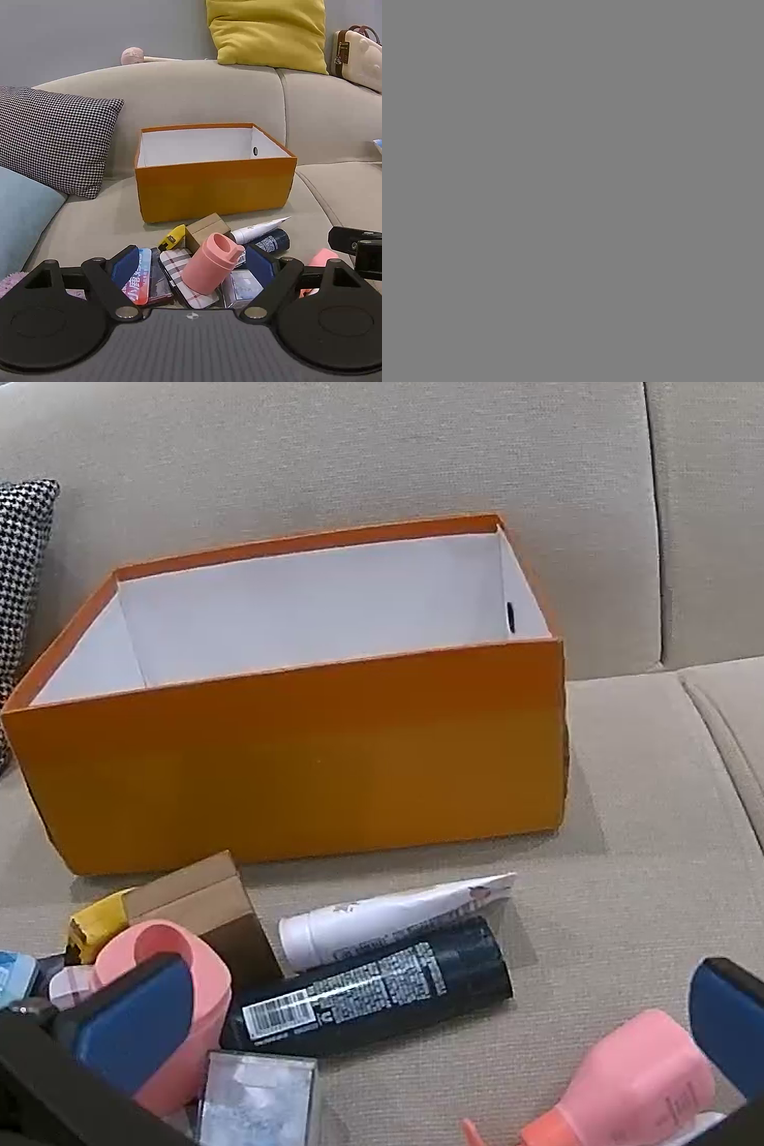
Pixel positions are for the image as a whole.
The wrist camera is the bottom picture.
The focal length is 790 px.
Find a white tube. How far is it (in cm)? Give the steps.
Location: (396, 909)
Edges: (280, 947), (508, 890)
Size in the image = √((508 − 280)² + (947 − 890)²) = 235 px
Actual size ≈ 9.9 cm
Depth = focal length × actual size ÷ size in the image = 790 × 9.9 ÷ 235 = 33.3 cm
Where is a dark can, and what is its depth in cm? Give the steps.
Location: (375, 997)
Edges: (350, 959), (377, 1043)
Size in the image = √((377 − 350)² + (1043 − 959)²) = 88 px
Actual size ≈ 3.6 cm
Depth = focal length × actual size ÷ size in the image = 790 × 3.6 ÷ 88 = 32.3 cm
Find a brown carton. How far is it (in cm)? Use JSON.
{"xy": [204, 909], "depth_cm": 30.1}
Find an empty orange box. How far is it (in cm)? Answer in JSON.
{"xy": [303, 754], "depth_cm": 34.3}
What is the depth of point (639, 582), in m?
0.524
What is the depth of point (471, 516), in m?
0.471
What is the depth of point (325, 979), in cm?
30.5
